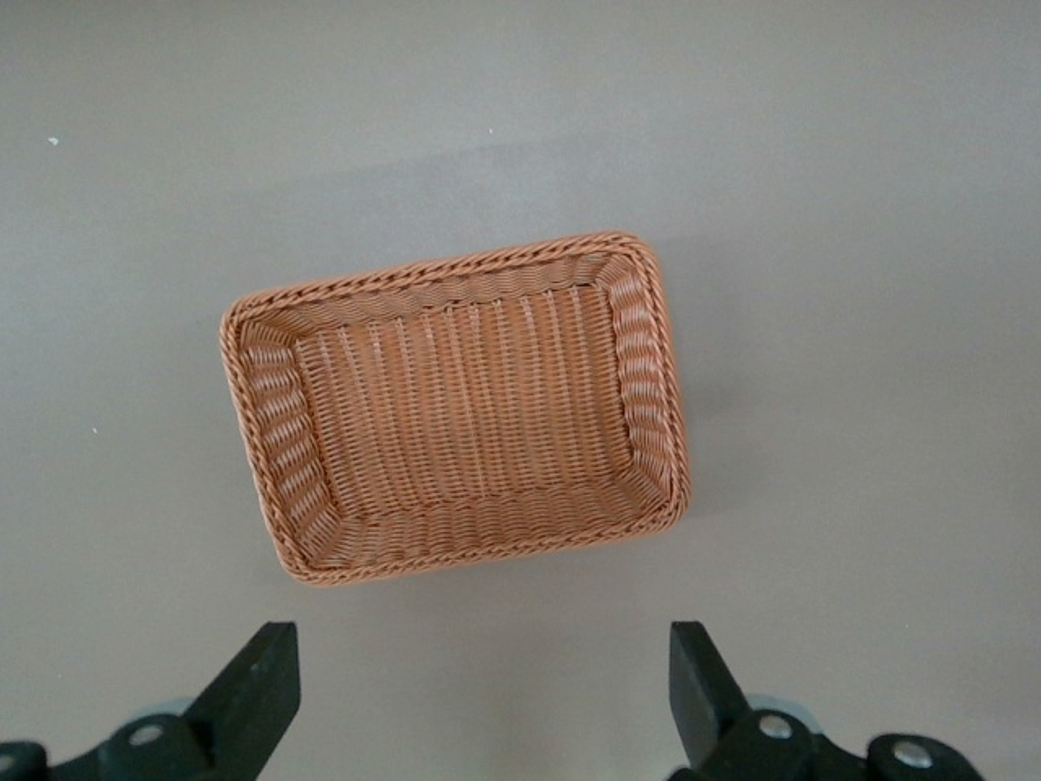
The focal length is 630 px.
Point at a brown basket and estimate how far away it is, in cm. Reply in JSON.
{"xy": [472, 407], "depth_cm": 55.2}
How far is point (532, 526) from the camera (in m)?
0.530
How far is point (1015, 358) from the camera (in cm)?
55.1
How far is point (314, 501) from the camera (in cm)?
55.1
